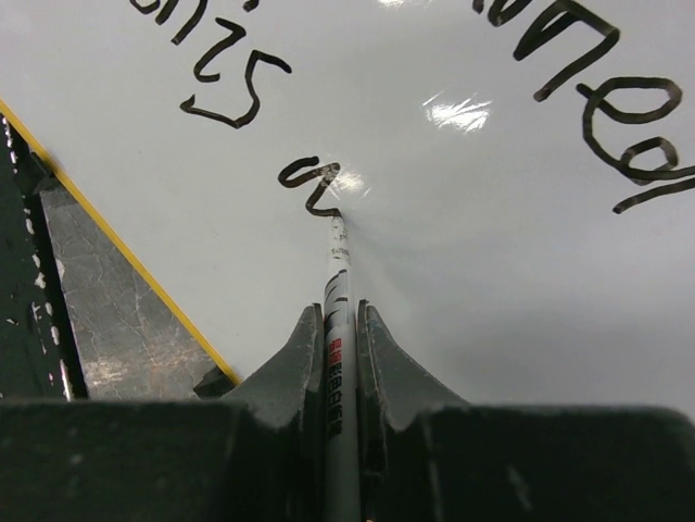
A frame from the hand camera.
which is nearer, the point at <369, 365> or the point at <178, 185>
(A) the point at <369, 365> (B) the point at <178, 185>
A
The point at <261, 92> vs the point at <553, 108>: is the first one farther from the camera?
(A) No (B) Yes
B
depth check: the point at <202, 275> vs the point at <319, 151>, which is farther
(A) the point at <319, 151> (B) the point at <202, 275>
B
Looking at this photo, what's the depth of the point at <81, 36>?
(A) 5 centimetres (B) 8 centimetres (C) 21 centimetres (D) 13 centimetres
C
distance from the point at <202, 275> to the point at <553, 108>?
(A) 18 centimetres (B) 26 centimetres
A
